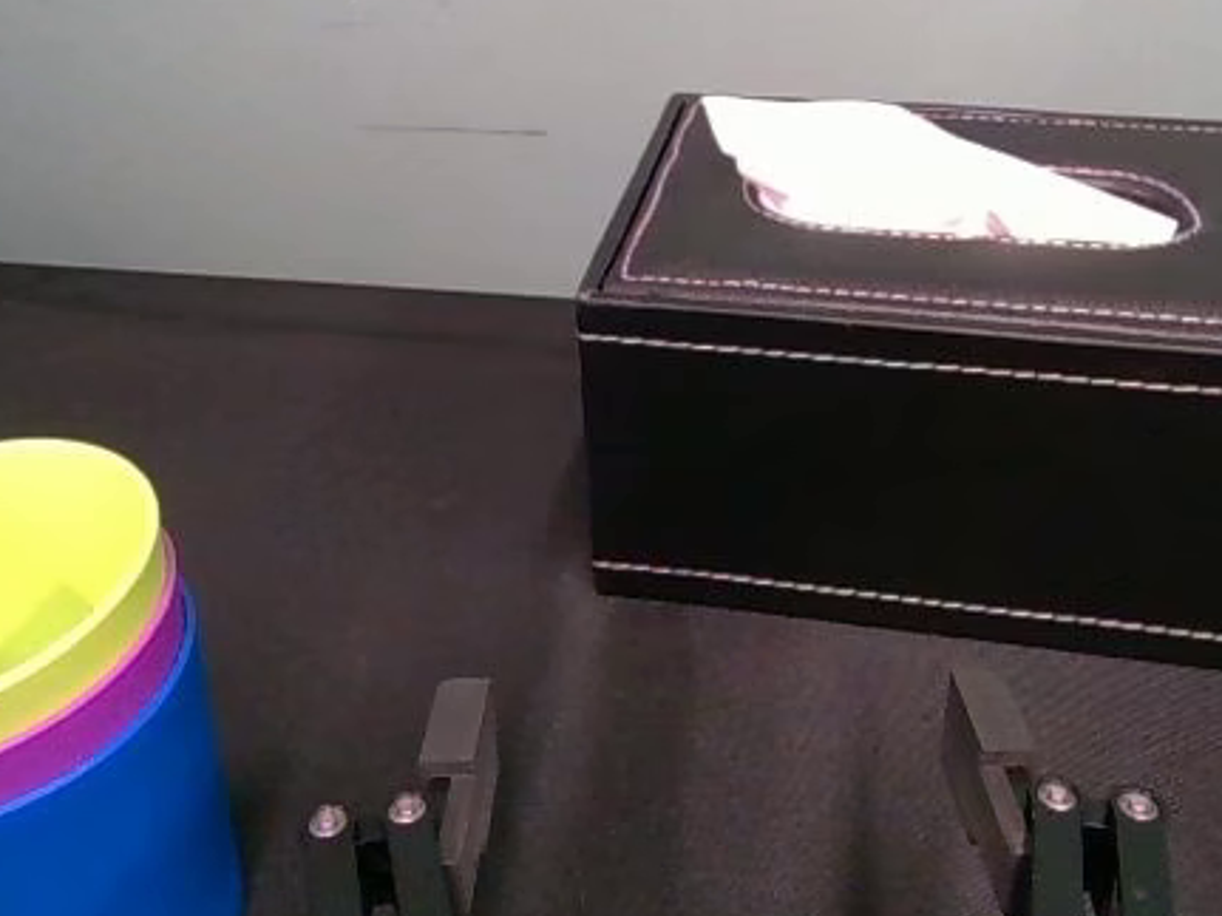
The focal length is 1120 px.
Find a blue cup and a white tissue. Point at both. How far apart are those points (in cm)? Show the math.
Blue cup: pixel (86, 891), depth ~ 18.3 cm
White tissue: pixel (837, 163), depth ~ 28.4 cm
Offset in the image plane ~ 19.7 cm
Depth offset = 28.4 - 18.3 = 10.1 cm
Total distance = sqrt(offset in the image plane**2 + depth offset**2) = sqrt(19.7**2 + 10.1**2) = 22.1 cm
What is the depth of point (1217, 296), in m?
0.247
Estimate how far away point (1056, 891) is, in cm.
14.1
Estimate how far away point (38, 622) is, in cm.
21.8
